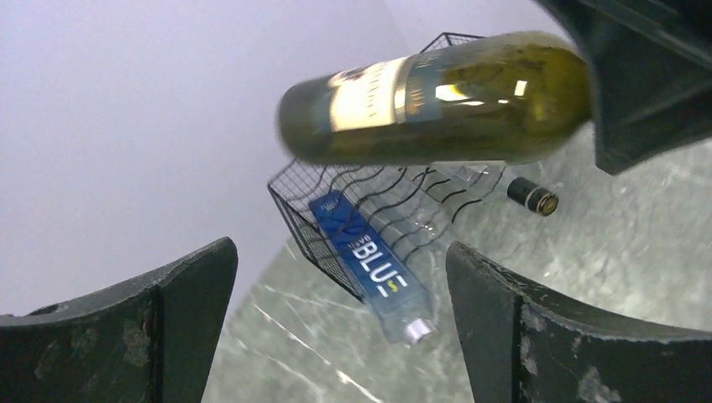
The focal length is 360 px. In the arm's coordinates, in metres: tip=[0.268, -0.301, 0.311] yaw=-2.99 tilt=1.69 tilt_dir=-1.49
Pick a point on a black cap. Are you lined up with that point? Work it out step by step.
Black cap: at (531, 196)
Where the gripper would land if it went straight down: below the image
Error right in the image ≈ 0.093 m
Error up in the image ≈ 0.201 m
Image right, in the arm's axes = (cos(yaw), sin(yaw)) = (cos(-2.99), sin(-2.99)) = (-0.989, -0.151)
Image up, in the arm's axes = (-sin(yaw), cos(yaw)) = (0.151, -0.989)
Move = error right × image right + error up × image up = 0.093 × (-0.989, -0.151) + 0.201 × (0.151, -0.989) = (-0.062, -0.213) m
Target = tip + move = (0.268, -0.301) + (-0.062, -0.213) = (0.206, -0.514) m
Distance to move = √((-0.062)² + (-0.213)²) = 0.222 m
Lined up (within 0.02 m)? 0.222 ≥ 0.02, so no
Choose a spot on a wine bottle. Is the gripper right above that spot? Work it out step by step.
Wine bottle: at (437, 101)
Where the gripper would land if it went straight down: below the image
Error right in the image ≈ 0.053 m
Error up in the image ≈ 0.091 m
Image right, in the arm's axes = (cos(yaw), sin(yaw)) = (cos(-2.99), sin(-2.99)) = (-0.989, -0.151)
Image up, in the arm's axes = (-sin(yaw), cos(yaw)) = (0.151, -0.989)
Move = error right × image right + error up × image up = 0.053 × (-0.989, -0.151) + 0.091 × (0.151, -0.989) = (-0.039, -0.098) m
Target = tip + move = (0.268, -0.301) + (-0.039, -0.098) = (0.229, -0.399) m
Distance to move = √((-0.039)² + (-0.098)²) = 0.105 m
Lined up (within 0.02 m)? 0.105 ≥ 0.02, so no
